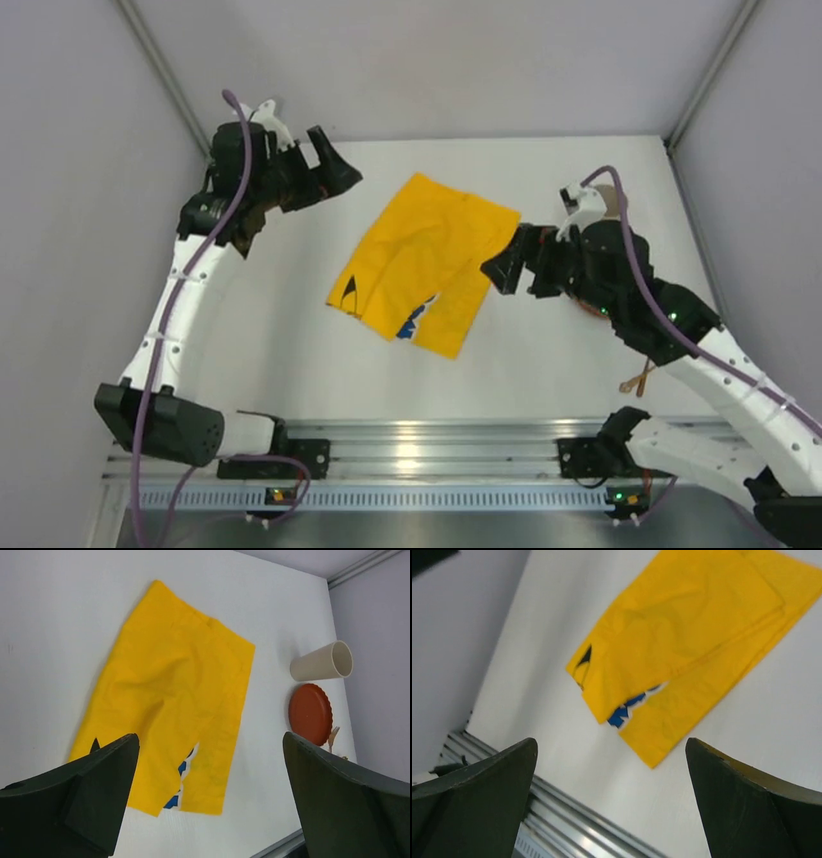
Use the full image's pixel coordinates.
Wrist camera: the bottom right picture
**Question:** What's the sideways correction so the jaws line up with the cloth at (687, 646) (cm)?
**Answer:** 12.6 cm to the right

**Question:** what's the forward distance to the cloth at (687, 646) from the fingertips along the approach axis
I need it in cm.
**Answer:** 27.4 cm

